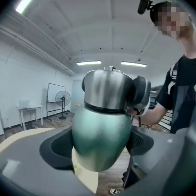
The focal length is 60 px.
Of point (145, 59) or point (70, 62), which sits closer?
point (145, 59)

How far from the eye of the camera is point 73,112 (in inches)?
153.06

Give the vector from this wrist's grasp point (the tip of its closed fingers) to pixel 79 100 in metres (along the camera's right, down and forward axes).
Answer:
(-1.270, 0.143, 3.708)

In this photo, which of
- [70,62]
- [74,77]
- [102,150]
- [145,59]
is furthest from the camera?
[74,77]

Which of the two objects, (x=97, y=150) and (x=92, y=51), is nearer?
(x=97, y=150)

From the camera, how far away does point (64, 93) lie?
2.854 meters

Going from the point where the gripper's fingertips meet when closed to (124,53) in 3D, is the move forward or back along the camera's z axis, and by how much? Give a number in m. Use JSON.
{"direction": "forward", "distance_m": 2.225}

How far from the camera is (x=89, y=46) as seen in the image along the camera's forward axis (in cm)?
226.9

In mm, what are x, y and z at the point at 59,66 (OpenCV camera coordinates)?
(-1932, -1610, 2404)

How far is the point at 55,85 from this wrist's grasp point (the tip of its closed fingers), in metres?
3.274

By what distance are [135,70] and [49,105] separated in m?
5.634

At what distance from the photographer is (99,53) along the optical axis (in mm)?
2499

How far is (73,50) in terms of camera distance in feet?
8.179

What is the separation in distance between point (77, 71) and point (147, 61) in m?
4.730

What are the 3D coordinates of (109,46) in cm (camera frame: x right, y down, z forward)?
(52.1, -247.6, 216.3)

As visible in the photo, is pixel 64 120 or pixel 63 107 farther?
pixel 63 107

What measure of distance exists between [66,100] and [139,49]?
4.696 meters

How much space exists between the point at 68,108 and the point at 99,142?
4.367 metres

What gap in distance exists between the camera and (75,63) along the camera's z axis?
3.325 metres

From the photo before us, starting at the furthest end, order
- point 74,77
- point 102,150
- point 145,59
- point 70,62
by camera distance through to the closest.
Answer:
point 74,77, point 70,62, point 145,59, point 102,150

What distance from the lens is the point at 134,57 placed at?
253.3cm

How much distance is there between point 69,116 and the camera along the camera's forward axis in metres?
3.048

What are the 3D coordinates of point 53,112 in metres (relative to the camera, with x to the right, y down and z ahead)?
(-2.421, 0.787, 2.688)

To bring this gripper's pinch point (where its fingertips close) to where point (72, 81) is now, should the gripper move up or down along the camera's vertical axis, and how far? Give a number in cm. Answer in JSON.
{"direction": "up", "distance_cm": 123.4}

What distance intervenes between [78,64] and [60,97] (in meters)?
1.900

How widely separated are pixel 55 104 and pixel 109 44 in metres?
4.108

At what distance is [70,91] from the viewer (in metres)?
3.924
